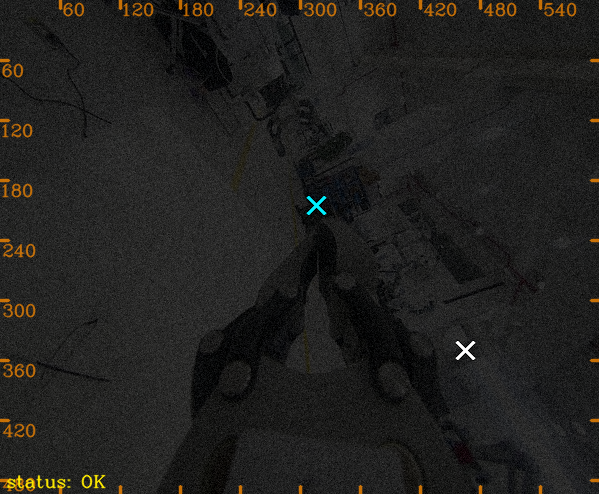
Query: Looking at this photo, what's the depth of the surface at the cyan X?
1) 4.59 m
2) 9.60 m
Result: 1)
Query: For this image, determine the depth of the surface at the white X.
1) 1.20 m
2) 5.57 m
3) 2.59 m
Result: 2)
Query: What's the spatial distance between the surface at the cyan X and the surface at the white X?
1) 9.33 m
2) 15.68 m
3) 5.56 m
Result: 3)
